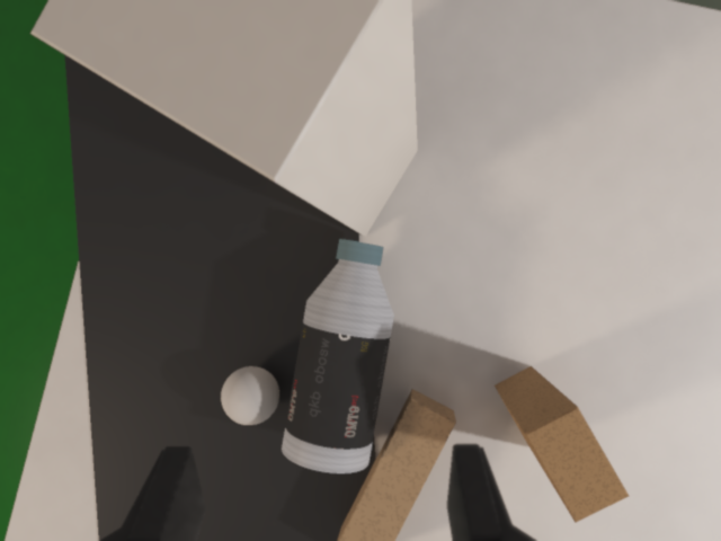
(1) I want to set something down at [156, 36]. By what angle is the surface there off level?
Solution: 0 degrees
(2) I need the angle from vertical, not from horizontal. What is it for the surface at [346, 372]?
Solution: 75 degrees
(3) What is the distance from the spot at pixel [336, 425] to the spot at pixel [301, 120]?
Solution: 227 millimetres
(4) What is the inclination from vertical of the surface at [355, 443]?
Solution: 46 degrees
